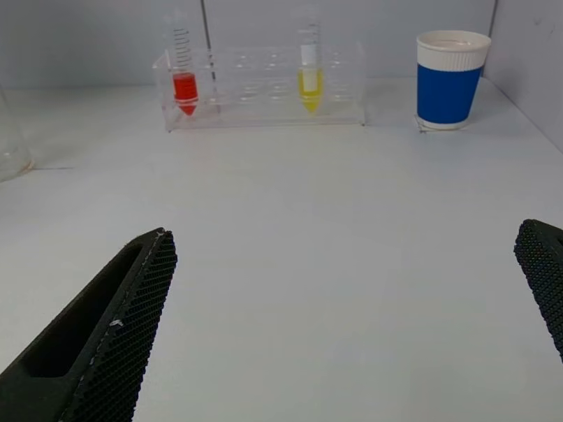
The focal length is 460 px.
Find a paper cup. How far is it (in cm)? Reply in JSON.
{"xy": [451, 49], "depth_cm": 45.6}
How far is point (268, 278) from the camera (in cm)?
32.9
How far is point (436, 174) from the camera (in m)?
0.44
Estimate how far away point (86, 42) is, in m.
0.64
